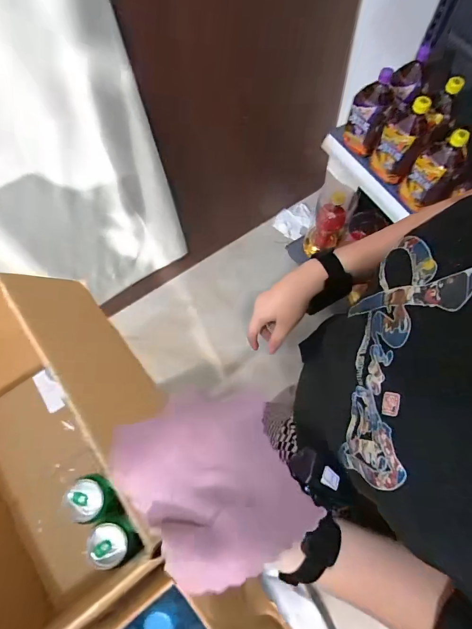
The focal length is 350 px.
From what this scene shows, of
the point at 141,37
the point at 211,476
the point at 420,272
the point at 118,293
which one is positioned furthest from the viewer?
the point at 118,293

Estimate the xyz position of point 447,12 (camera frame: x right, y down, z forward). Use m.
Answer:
(0.453, -0.648, 0.756)

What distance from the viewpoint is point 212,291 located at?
1.537m

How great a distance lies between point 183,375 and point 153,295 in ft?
1.131

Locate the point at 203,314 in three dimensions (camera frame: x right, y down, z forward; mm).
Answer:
(-141, -1, 1511)

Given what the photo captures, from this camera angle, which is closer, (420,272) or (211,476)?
(420,272)

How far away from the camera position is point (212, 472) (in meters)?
0.306

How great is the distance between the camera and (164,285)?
145.8 cm

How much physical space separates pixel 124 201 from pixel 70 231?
0.183m

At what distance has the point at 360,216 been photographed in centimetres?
110.3

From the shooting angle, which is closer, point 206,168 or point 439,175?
point 439,175

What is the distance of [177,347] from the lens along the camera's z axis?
143.1cm

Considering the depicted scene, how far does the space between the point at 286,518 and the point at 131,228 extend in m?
1.061

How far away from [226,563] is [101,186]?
968 millimetres

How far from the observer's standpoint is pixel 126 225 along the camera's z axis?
1149mm

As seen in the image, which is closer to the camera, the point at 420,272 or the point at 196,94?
the point at 420,272

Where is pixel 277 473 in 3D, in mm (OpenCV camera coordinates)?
(38, 146, 324)

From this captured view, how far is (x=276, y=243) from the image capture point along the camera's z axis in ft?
5.153

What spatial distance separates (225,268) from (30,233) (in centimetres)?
78.5

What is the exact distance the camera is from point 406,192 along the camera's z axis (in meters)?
0.820

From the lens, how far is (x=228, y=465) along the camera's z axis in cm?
31.4

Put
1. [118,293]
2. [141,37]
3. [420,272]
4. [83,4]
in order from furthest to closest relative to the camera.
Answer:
[118,293], [141,37], [83,4], [420,272]

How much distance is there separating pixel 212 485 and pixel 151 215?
1.036 m
